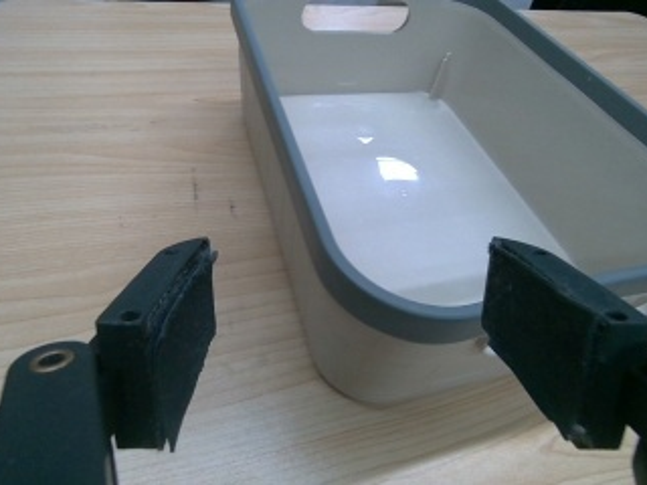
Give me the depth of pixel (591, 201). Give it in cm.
25.8 centimetres
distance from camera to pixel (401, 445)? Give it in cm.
18.7 centimetres
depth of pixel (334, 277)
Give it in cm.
13.5 centimetres
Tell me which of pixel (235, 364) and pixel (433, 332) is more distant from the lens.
pixel (235, 364)
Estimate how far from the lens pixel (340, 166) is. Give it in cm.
30.0 centimetres
